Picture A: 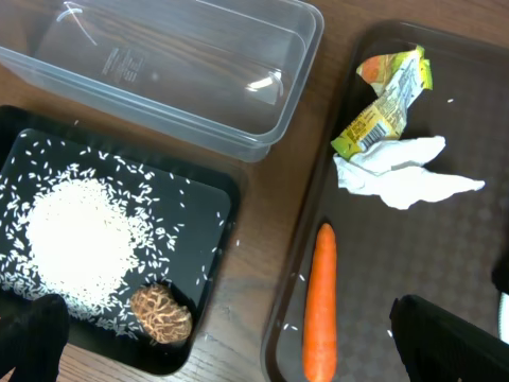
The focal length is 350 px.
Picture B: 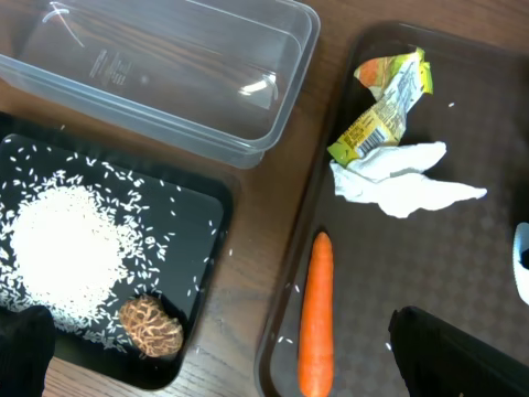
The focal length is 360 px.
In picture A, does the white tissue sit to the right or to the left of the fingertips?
right
